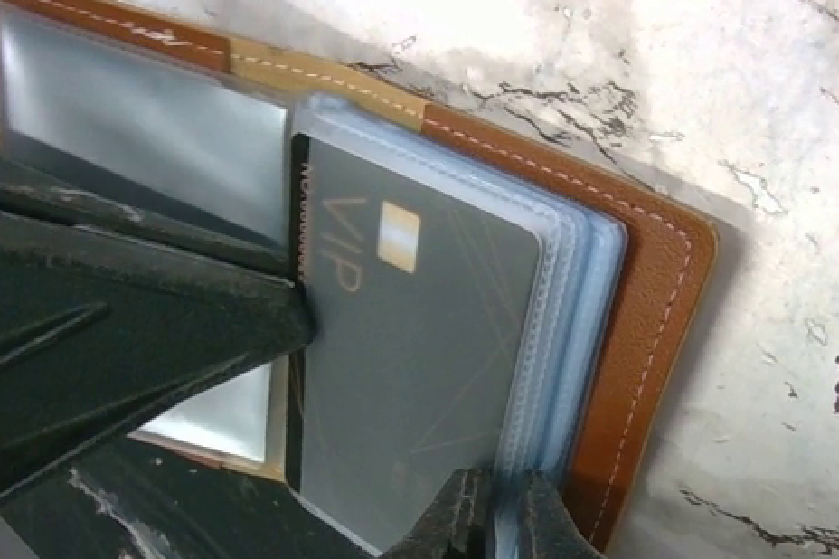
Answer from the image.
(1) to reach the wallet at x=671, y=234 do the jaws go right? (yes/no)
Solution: Yes.
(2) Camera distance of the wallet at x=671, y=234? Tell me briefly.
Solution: Estimated at 12.2 centimetres.
